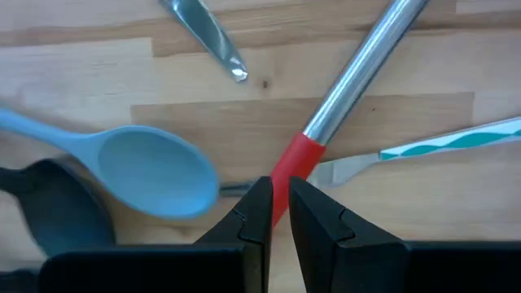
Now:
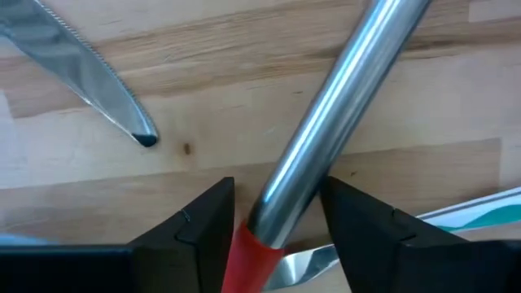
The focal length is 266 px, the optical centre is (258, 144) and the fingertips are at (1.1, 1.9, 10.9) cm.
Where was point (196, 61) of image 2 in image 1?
[279, 27]
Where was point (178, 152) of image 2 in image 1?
[259, 86]
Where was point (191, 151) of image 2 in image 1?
[268, 86]
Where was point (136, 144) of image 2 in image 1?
[232, 79]
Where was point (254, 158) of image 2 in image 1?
[309, 93]
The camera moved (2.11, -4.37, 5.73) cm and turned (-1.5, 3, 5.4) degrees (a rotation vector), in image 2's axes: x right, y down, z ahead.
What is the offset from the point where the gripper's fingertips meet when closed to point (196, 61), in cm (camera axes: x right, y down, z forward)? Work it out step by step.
In image 1: (279, 27)
Lens distortion: small
With the camera's turn undone = (279, 27) rotated by (1.5, -3, -5.4) degrees = (254, 18)
Disparity in x = 254 − 196 = 58 px
Pixels from centre = 254 − 258 = -4 px
Depth = (focal length × move right − pixels from centre × move ahead) / disparity = (266 × 2.11 − (-4) × 5.73) / 58 = (561.26 − (-22.92)) / 58 = 584.18 / 58 = 10.1 cm
Right of the camera = (x − centre x) × depth / focal length = (196 − 258) × 10.1 / 266 = -2.4 cm
Down from the camera = (y − centre y) × depth / focal length = (61 − 144) × 10.1 / 266 = -3.2 cm
From the fingertips = (right, down, depth) − fingertips = (-2.4, -3.2, 10.1) − (1.1, 1.9, 10.9) = (-3.5, -5.1, -0.8) cm
If I closed now, would that point be between the fingertips? no
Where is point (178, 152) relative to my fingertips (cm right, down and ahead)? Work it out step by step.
In image 1: (259, 86)
Lens distortion: small
With the camera's turn undone = (259, 86) rotated by (1.5, -3, -5.4) degrees = (239, 79)
Disparity in y = 79 − 152 = -73 px
Pixels from centre = 79 − 144 = -65 px
Depth = (focal length × move down − pixels from centre × move ahead) / disparity = (266 × (-4.37) − (-65) × 5.73) / (-73) = (-1162.42 − (-372.45)) / (-73) = -789.97 / (-73) = 10.8 cm
Right of the camera = (x − centre x) × depth / focal length = (178 − 258) × 10.8 / 266 = -3.2 cm
Down from the camera = (y − centre y) × depth / focal length = (152 − 144) × 10.8 / 266 = 0.3 cm
From the fingertips = (right, down, depth) − fingertips = (-3.2, 0.3, 10.8) − (1.1, 1.9, 10.9) = (-4.3, -1.6, -0.1) cm
If I closed now, would that point be between the fingertips? maybe
